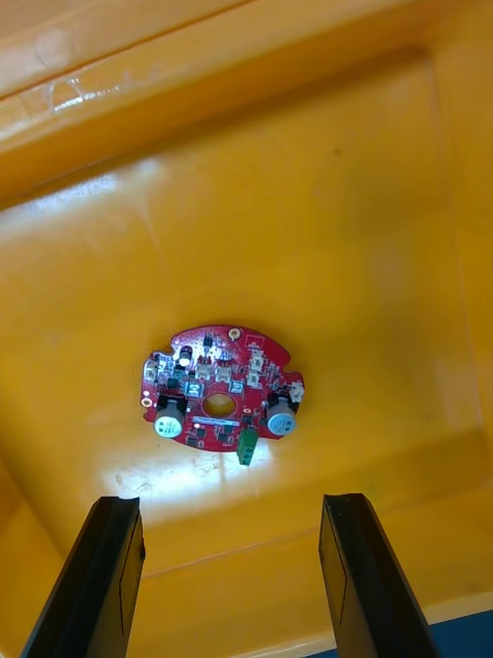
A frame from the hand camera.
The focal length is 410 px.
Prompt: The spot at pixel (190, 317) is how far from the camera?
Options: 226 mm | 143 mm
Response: 226 mm

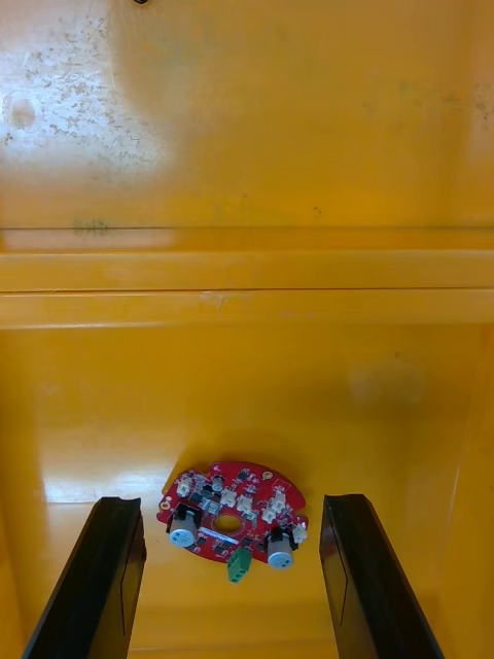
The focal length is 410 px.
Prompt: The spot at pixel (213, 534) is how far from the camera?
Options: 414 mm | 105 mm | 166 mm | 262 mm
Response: 262 mm

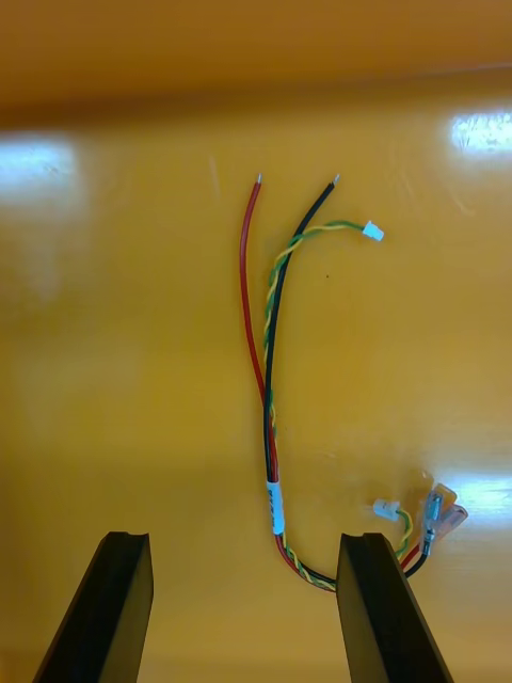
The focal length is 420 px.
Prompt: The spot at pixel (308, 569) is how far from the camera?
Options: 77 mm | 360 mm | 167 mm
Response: 167 mm

